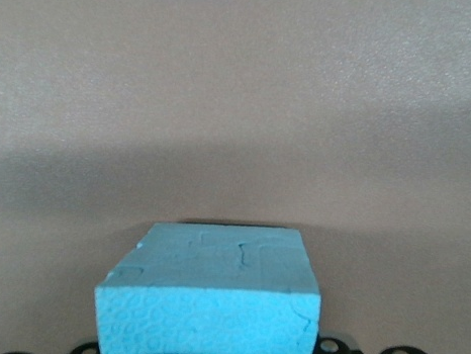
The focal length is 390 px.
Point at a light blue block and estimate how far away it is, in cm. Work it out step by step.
Pixel: (202, 292)
Opposite edges: (95, 294), (318, 293)
Size in pixels = √((318 − 95)² + (294 − 293)²) = 223 px
Real size ≈ 5.8 cm
Distance from the camera = focal length × real size / size in pixels = 390 × 5.8 / 223 = 10.1 cm
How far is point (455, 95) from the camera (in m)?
0.16
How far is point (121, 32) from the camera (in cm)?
16.3
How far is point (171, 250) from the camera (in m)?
0.13
